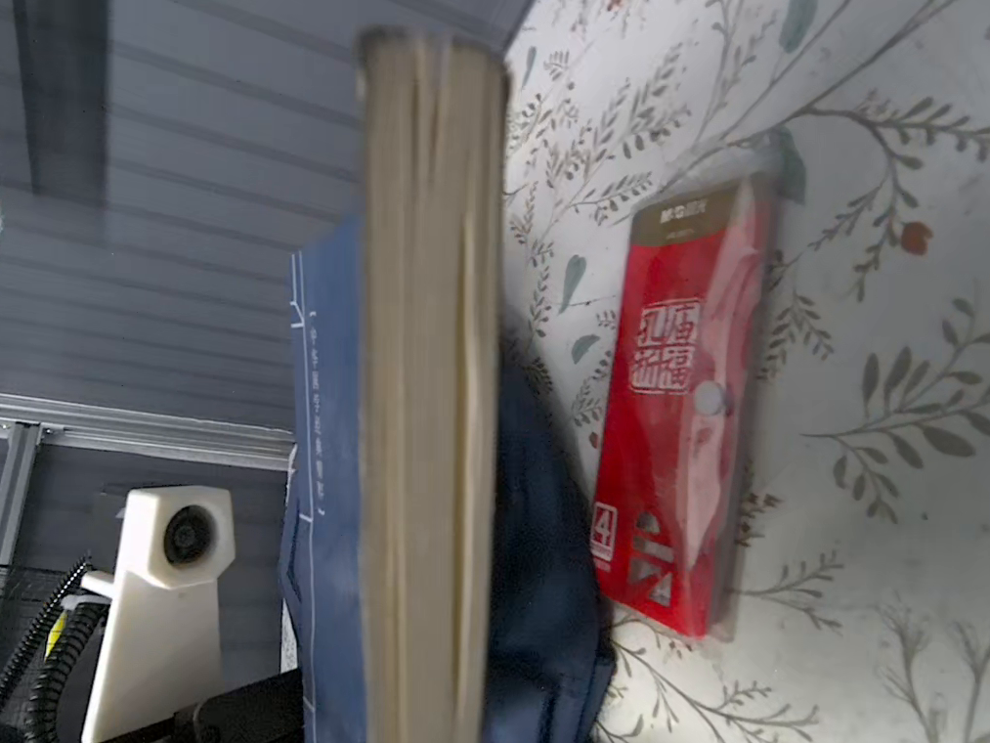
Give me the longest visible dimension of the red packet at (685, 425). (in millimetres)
163 millimetres

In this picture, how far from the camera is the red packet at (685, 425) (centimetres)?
25.3 centimetres

